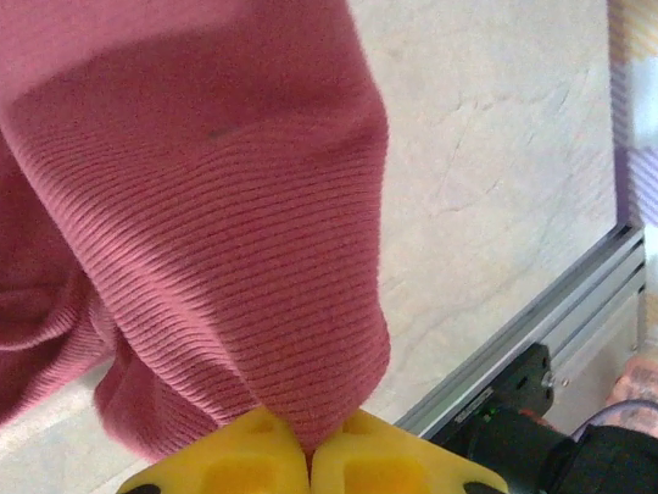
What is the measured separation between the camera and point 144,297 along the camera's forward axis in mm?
93

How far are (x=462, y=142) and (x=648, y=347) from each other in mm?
370

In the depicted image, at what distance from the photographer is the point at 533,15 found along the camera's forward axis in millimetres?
354

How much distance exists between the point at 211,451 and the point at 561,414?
19.47 inches

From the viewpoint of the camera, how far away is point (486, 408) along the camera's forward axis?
0.38 meters

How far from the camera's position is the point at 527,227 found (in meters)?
0.39

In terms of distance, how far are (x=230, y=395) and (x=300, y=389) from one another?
0.03 metres

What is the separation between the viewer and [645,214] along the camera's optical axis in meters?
0.53

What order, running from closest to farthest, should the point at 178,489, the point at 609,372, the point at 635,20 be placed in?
the point at 178,489, the point at 635,20, the point at 609,372

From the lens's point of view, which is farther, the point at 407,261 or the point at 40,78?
the point at 407,261

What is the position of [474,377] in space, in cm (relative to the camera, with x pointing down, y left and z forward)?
(10.1, -11.3, 37.6)

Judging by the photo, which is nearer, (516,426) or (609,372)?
(516,426)

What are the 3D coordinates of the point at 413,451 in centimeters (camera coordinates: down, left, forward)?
(3.0, -1.3, 7.1)

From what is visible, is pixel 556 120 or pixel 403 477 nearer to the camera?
pixel 403 477

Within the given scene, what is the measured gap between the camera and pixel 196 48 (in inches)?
4.83

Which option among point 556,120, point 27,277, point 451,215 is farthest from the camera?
point 556,120

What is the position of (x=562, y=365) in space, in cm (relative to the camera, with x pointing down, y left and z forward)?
(11.3, -22.2, 46.2)

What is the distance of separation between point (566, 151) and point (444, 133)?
0.520 feet

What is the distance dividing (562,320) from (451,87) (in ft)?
0.86

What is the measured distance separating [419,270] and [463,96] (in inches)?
4.63

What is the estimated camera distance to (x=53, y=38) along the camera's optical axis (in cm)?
13.0

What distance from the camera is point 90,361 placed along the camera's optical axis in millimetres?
188

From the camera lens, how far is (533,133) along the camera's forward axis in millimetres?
376
